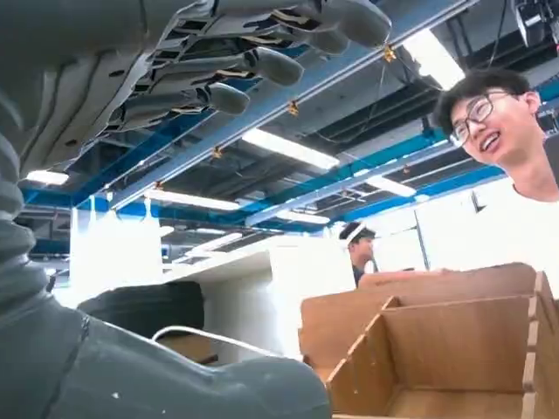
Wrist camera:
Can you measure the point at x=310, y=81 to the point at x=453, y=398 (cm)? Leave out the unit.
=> 284.0
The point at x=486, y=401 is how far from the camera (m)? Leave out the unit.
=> 0.202
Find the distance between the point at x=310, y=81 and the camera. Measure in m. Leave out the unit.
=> 2.841
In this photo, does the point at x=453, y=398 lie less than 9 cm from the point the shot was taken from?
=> nope
